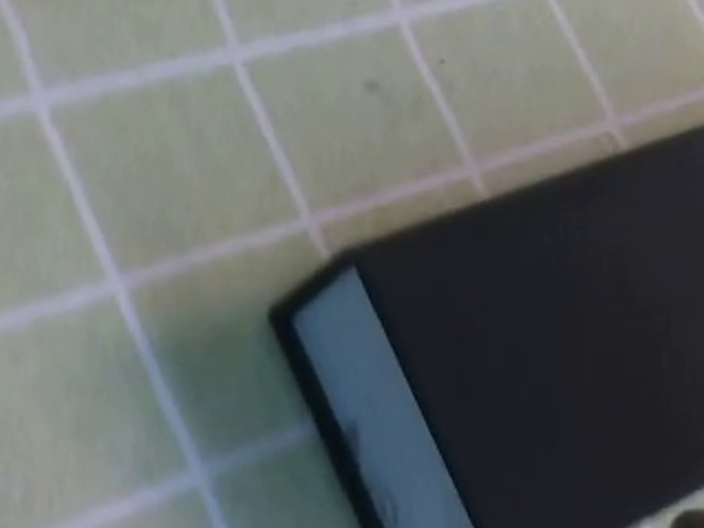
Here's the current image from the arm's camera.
The camera sees the case near (649, 339) at a depth of 26 centimeters.
The real-world distance between the case near (649, 339) and the surface at (208, 363) is approximately 9 centimeters.
In camera coordinates, the surface at (387, 122) has a depth of 30 centimeters.
Ranking the surface at (404, 206) and the surface at (115, 462) by depth, the farther comes out as the surface at (404, 206).
Checking the surface at (27, 434) against the surface at (294, 51), the farther from the camera turns out to be the surface at (294, 51).
The surface at (27, 434) and the surface at (294, 51) are 11 centimeters apart.
